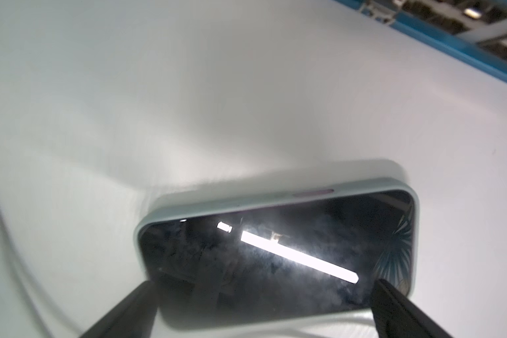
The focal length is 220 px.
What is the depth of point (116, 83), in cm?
10.9
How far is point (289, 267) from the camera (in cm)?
12.4
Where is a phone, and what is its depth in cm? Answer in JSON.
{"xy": [284, 255], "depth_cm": 12.2}
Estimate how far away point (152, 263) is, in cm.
12.3
